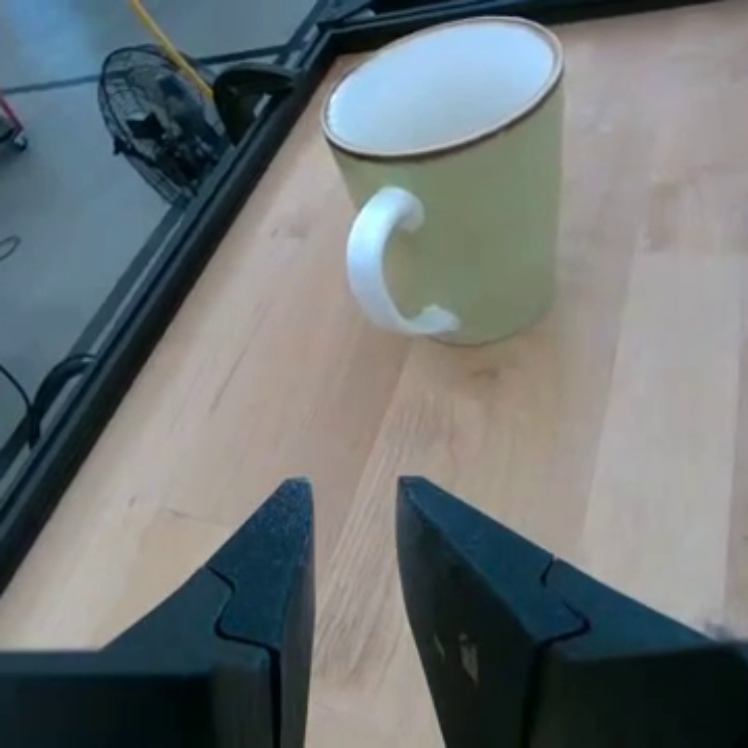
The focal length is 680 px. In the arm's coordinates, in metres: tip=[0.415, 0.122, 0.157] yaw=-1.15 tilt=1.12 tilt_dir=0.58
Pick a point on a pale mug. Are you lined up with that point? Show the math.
Pale mug: pixel (460, 177)
Going straight down, the gripper lands: below the image
Offset right in the image ≈ 0.039 m
Offset up in the image ≈ 0.161 m
Image right, in the arm's axes = (cos(yaw), sin(yaw)) = (cos(-1.15), sin(-1.15)) = (0.408, -0.913)
Image up, in the arm's axes = (-sin(yaw), cos(yaw)) = (0.913, 0.408)
Move = offset right · image right + offset up · image up = 0.039 · (0.408, -0.913) + 0.161 · (0.913, 0.408) = (0.163, 0.030) m
New position = tip + move = (0.415, 0.122) + (0.163, 0.030) = (0.578, 0.152) m
Length of the move = √(0.163² + 0.030²) = 0.166 m
Lined up (within 0.02 m)? 0.166 ≥ 0.02, so no
